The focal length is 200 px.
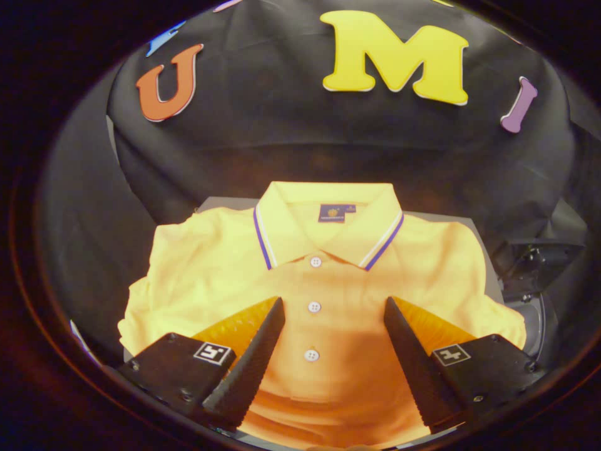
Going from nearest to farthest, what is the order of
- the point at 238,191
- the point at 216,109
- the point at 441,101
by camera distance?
the point at 441,101, the point at 216,109, the point at 238,191

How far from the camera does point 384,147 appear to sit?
1.627 feet

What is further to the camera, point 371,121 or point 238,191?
point 238,191

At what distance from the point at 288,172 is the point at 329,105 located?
27.6 cm

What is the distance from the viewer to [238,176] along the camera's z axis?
67.6 cm

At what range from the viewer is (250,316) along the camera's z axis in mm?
118

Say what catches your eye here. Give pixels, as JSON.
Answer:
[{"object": "grey bench", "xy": [471, 225]}, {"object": "yellow shirt", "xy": [320, 275]}, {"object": "buttons", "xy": [314, 307]}]

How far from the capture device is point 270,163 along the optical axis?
619 mm

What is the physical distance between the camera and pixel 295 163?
0.604 metres

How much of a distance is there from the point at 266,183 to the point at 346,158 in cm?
28.8

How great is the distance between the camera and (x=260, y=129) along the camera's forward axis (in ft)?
1.731

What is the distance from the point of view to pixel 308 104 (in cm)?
44.7

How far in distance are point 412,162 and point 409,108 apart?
0.193m

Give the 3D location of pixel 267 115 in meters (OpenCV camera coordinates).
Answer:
(-0.112, -0.355, 0.489)

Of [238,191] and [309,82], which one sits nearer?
[309,82]

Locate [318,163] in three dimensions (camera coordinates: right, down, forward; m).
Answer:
(0.049, -0.215, 0.588)

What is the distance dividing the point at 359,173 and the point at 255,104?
0.400 m

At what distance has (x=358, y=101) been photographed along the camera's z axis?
0.413 metres
